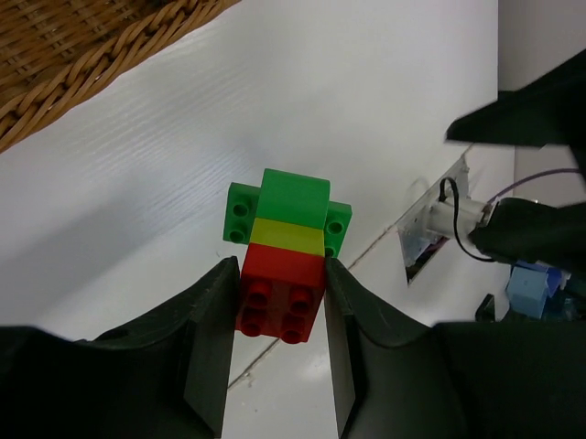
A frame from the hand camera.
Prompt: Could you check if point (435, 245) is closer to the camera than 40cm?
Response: no

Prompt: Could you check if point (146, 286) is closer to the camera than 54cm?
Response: yes

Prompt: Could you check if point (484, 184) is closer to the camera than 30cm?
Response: no

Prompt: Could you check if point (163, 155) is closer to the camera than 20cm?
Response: no

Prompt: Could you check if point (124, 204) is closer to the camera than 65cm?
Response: yes

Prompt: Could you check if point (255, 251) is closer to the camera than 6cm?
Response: no

